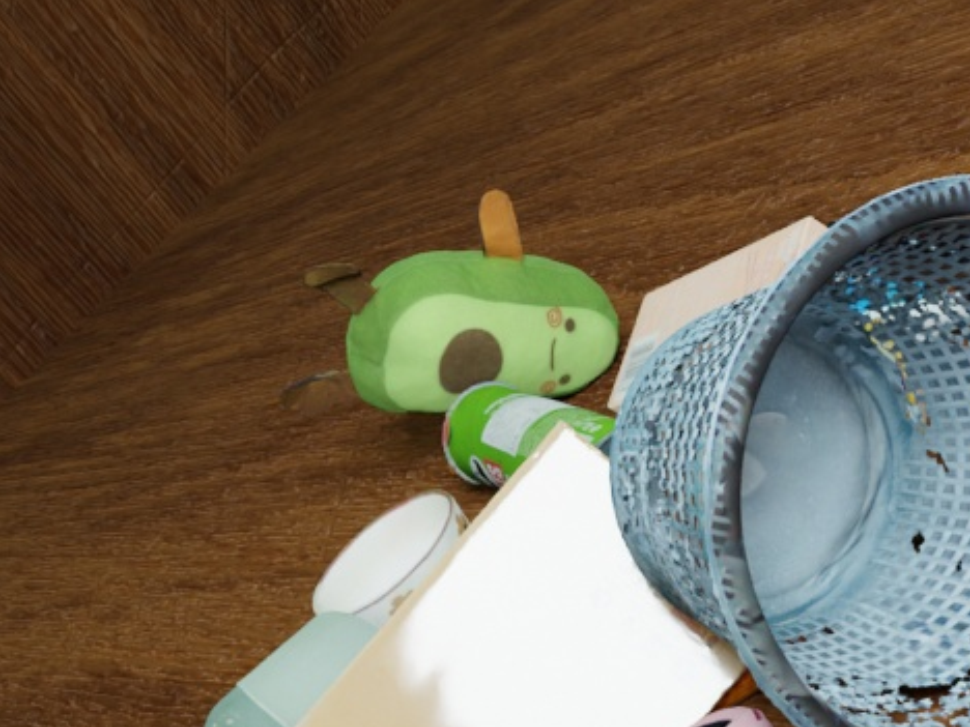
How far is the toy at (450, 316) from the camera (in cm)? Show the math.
Edges: (283, 393), (617, 352)
True span ~ 23.2 cm
Span in pixels = sqrt((617 - 283)**2 + (393 - 352)**2) = 337 px
Focal length ~ 1900 px
Depth = focal length * true span / span in pixels = 1900 * 23.2 / 337 = 130.8 cm
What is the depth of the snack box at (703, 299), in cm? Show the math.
Edges: (608, 402), (826, 226)
True span ~ 16.2 cm
Span in pixels = sqrt((826 - 608)**2 + (402 - 226)**2) = 280 px
Depth = focal length * true span / span in pixels = 1900 * 16.2 / 280 = 109.9 cm
